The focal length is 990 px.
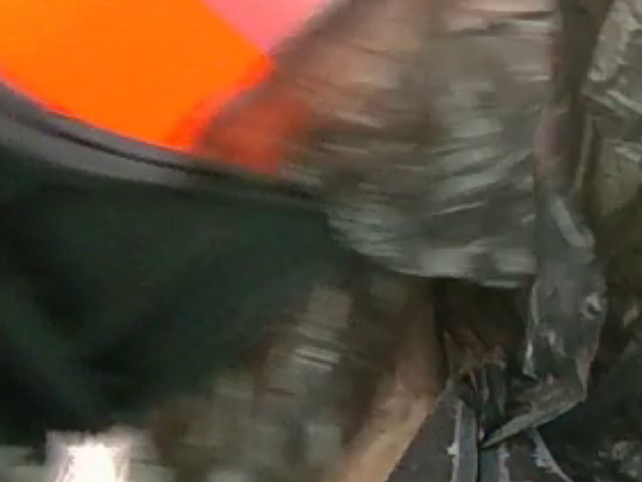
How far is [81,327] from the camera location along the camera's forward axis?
233mm

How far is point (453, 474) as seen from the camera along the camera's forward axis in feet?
0.34

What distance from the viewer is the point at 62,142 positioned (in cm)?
22.9

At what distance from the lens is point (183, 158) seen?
0.797ft

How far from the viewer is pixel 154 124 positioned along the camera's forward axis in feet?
2.17

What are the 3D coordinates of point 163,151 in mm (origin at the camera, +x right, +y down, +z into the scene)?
(-36, -21, 244)

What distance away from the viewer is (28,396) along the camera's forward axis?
0.756 ft

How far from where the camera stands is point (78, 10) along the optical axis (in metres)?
0.64

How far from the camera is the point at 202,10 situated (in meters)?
0.73

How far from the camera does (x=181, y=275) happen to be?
0.24 m
